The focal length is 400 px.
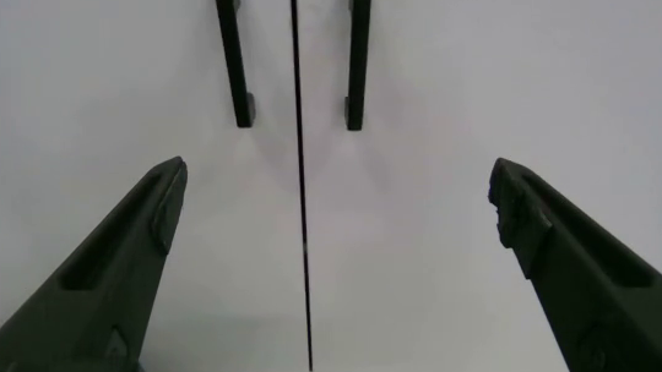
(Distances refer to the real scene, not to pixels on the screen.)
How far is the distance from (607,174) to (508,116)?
10.2 centimetres

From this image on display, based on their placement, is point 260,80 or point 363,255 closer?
point 260,80

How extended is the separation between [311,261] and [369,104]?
175mm

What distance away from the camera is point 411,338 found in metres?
0.48

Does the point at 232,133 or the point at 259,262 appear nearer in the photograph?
the point at 232,133

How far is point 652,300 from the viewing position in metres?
0.07

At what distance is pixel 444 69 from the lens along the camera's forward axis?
260mm

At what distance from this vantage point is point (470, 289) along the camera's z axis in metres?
0.41

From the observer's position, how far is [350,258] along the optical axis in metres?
0.38

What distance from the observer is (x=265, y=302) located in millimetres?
438

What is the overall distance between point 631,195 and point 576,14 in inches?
6.73

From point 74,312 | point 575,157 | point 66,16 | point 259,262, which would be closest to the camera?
point 74,312

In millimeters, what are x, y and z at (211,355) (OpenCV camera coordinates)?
(-157, 223, 520)

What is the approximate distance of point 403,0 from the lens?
232 mm

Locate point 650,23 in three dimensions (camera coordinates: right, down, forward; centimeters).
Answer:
(18.7, -9.6, 24.1)

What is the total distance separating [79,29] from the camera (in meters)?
0.24

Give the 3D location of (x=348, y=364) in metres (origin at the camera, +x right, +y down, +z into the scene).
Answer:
(0.022, 0.232, 0.524)

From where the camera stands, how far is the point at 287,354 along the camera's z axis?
1.685ft

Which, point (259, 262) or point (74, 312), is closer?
point (74, 312)

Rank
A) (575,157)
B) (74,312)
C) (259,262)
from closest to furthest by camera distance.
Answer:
1. (74,312)
2. (575,157)
3. (259,262)

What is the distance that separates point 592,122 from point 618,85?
2.9 centimetres

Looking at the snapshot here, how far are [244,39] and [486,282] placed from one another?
320mm

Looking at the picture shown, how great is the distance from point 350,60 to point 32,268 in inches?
15.77
